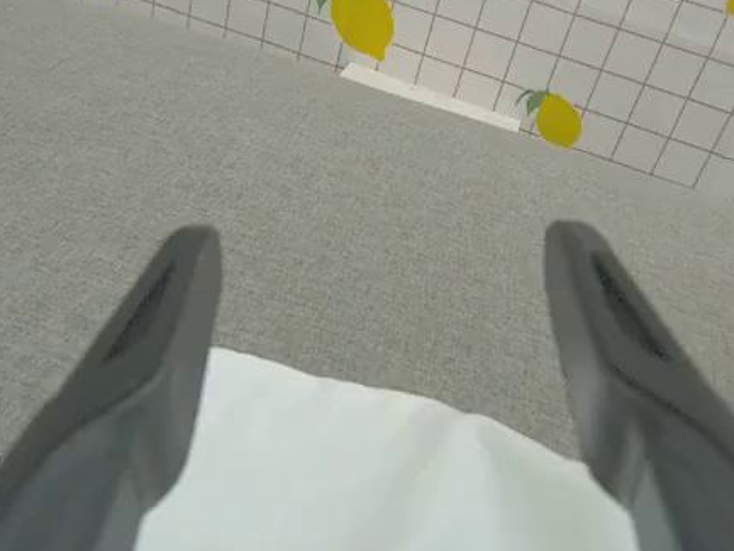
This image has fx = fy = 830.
Prompt: quick check: the point at (339, 160) or the point at (728, 529) closer to cam?
A) the point at (339, 160)
B) the point at (728, 529)
Response: B)

Prompt: What's the front-to-back distance from the point at (316, 190) to the point at (616, 177), relative to the camera?
A) 5.7 centimetres
B) 9.2 centimetres
Response: B)

Prompt: What's the camera's distance to the point at (692, 272)?
A) 52.7 centimetres
B) 74.7 centimetres
C) 37.2 centimetres
Response: C)

Prompt: Which object, the point at (511, 290) or the point at (136, 399), has more distance to the camera?
A) the point at (136, 399)
B) the point at (511, 290)
Response: B)

